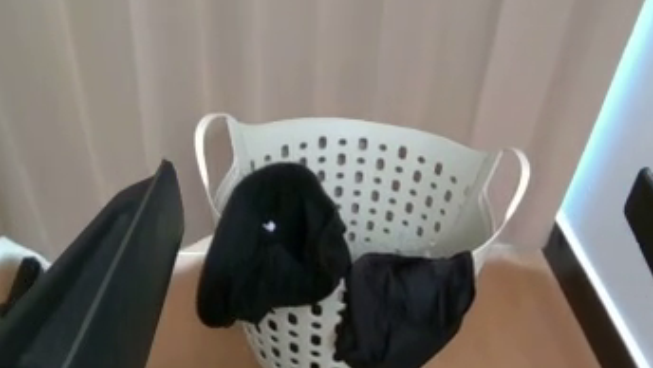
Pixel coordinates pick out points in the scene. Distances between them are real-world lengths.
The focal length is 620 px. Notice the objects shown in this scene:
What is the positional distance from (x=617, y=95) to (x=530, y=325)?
0.436m

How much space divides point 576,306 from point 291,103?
2.139ft

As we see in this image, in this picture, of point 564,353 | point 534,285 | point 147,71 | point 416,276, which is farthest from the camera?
point 534,285

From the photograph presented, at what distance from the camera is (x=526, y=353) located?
106.5cm

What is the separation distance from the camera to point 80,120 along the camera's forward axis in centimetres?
104.4

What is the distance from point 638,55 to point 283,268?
0.674 metres

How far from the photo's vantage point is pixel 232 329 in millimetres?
1071

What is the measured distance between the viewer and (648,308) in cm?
93.8

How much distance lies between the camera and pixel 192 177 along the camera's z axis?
3.578 ft

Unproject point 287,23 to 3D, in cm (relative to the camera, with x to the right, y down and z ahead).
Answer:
(-5.4, -23.2, 91.8)

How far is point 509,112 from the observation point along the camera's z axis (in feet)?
3.446

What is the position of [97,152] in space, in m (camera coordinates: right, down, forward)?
(-0.388, -0.052, 1.085)

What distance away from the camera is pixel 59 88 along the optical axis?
99.5cm

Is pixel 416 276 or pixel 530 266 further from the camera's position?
pixel 530 266

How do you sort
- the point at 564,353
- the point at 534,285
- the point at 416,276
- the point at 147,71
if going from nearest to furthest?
the point at 416,276 → the point at 147,71 → the point at 564,353 → the point at 534,285

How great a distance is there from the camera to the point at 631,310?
0.983m

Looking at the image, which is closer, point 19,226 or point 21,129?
point 21,129

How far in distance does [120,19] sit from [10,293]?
539 mm

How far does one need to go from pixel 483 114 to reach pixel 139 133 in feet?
1.841

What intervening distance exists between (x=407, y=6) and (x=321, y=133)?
0.248 m

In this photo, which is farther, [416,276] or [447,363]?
[447,363]

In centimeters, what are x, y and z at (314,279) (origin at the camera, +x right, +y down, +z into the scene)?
(-1.3, 11.0, 70.8)

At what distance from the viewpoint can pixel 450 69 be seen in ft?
3.247
